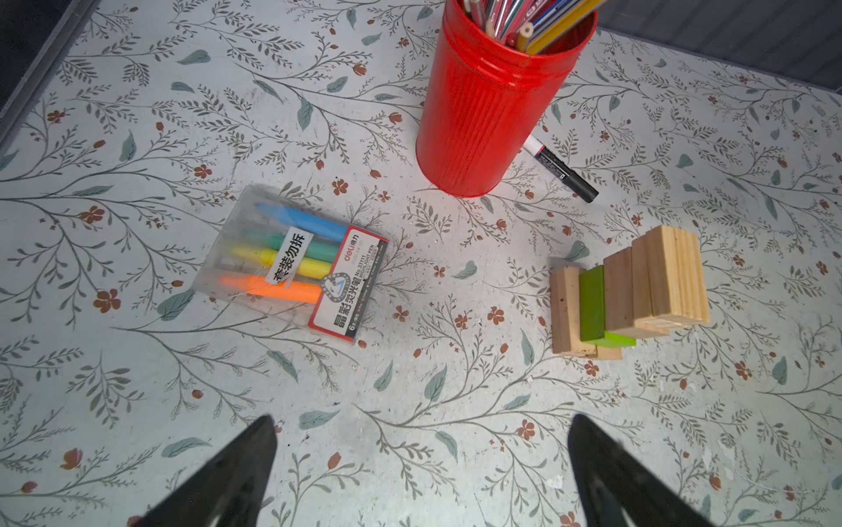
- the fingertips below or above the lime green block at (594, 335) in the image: below
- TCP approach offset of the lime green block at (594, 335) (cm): 13.4
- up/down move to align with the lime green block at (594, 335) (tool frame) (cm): down by 7.4
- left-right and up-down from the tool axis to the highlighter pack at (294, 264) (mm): left by 106 / down by 27
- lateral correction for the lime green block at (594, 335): right
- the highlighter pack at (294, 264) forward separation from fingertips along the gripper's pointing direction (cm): 16.6
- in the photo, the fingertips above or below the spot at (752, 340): below
